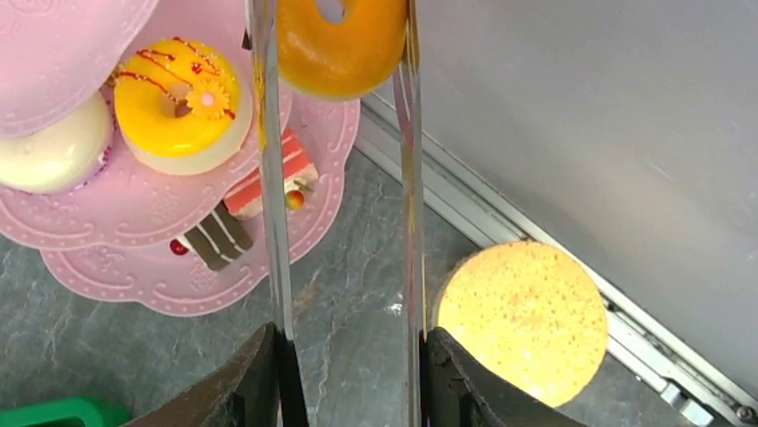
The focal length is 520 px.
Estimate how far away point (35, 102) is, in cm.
17.8
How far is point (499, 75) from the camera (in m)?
0.268
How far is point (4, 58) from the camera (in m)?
0.184
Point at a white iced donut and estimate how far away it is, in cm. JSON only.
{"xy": [52, 160], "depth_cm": 25.2}
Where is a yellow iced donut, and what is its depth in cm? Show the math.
Location: (183, 104)
Opposite edges: (158, 43), (209, 170)
Apparent size = √((209 − 158)² + (170 − 43)²) = 137 px
Physical size ≈ 6.6 cm
Depth = focal length × physical size / apparent size = 520 × 6.6 / 137 = 25.1 cm
